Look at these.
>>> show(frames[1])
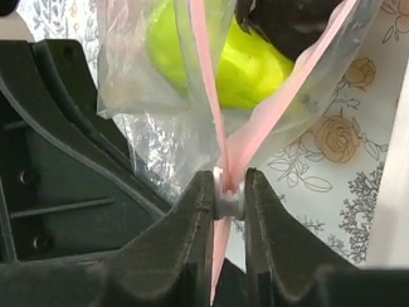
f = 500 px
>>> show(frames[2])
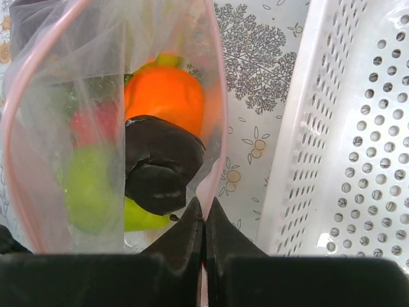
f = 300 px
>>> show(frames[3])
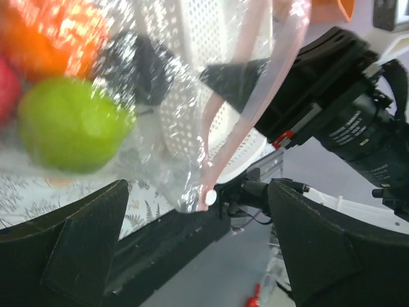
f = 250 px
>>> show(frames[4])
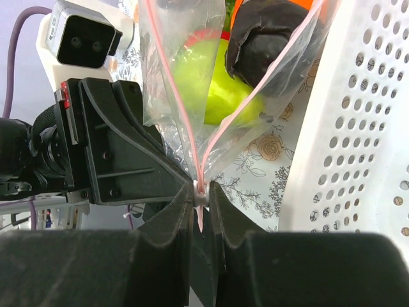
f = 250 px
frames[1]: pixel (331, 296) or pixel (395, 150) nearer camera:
pixel (331, 296)
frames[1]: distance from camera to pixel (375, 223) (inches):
6.6
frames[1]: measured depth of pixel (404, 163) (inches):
6.3
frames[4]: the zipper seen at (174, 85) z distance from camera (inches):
6.0
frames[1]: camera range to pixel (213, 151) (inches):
6.2
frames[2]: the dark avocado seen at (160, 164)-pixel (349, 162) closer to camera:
dark avocado seen at (160, 164)
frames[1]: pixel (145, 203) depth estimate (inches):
7.4
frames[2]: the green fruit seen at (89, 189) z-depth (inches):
7.6
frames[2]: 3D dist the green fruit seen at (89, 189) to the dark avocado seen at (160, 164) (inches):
2.3
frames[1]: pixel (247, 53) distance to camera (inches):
8.3
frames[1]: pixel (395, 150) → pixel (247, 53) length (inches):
3.1
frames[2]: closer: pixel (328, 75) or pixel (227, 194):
pixel (328, 75)
